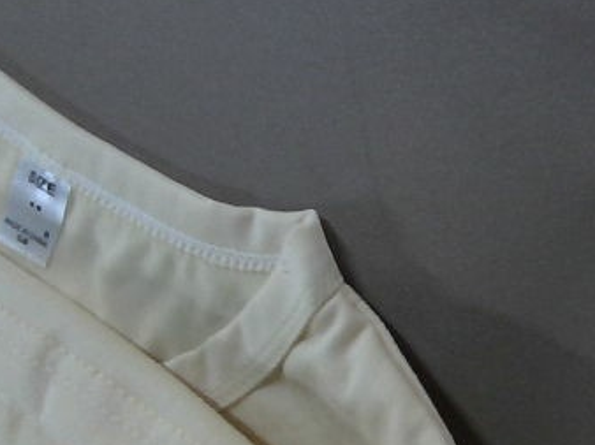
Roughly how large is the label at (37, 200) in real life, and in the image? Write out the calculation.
Physical size ≈ 2.8 cm
Endpoints: (18, 252), (49, 171)
Size in the image = sqrt((49 - 18)^2 + (252 - 171)^2) = 87 px
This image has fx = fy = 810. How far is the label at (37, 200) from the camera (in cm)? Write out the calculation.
Depth = focal length * physical size / size in the image = 810 * 2.8 / 87 = 26.1 cm
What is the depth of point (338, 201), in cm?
21.6
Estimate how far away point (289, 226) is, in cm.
22.0
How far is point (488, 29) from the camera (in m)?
0.20
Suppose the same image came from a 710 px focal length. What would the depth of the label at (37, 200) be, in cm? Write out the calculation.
Depth = focal length * physical size / size in the image = 710 * 2.8 / 87 = 22.9 cm
